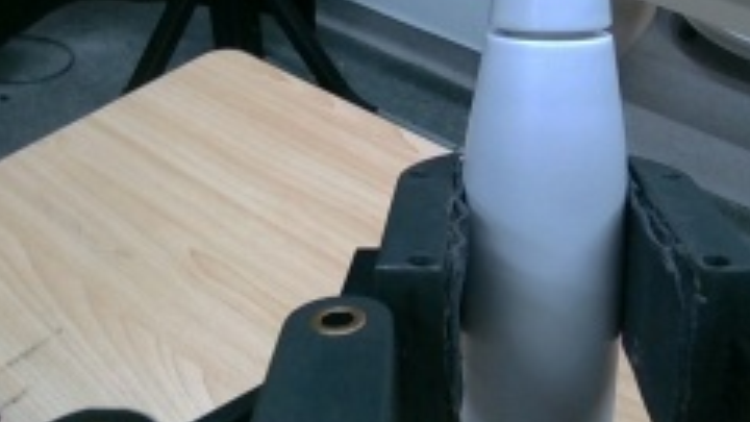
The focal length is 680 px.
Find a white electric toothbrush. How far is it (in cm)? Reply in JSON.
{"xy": [542, 157], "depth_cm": 8.8}
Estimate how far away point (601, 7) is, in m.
0.088
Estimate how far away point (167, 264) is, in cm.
40.9
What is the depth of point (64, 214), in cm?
43.0
